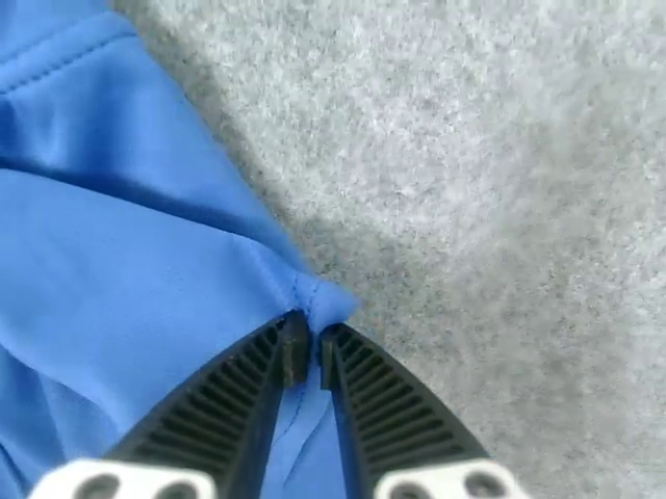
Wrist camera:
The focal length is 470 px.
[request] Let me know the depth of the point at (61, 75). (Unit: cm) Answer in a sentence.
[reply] Seen from the camera, the point at (61, 75) lies at a depth of 11.8 cm.
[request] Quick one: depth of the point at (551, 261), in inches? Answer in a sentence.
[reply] Along the camera's viewing axis, the point at (551, 261) is 6.4 in out.
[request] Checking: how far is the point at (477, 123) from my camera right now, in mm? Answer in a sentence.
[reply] The point at (477, 123) appears at a camera distance of 149 mm.
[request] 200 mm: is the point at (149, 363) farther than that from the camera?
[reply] Nope.
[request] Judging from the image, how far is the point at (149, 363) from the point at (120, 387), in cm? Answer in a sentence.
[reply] The segment joining the point at (149, 363) and the point at (120, 387) has a length of 1.1 cm.
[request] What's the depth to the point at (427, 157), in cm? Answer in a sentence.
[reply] The estimated depth of the point at (427, 157) from the camera is 15.0 cm.
